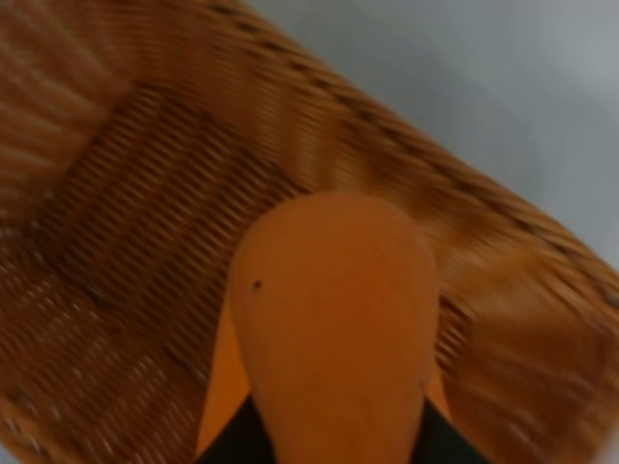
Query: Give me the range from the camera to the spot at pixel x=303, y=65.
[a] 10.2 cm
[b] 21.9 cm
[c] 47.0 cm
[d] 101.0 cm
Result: b
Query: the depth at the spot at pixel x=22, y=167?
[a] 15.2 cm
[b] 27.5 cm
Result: b
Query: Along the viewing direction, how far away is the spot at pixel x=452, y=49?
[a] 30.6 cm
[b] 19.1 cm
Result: a
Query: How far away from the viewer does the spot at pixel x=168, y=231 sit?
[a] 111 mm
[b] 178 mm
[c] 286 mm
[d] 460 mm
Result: c
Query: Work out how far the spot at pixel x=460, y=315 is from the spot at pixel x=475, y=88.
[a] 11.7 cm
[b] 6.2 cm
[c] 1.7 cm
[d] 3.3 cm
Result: a
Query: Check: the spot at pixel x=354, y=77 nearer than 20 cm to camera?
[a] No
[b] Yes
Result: a
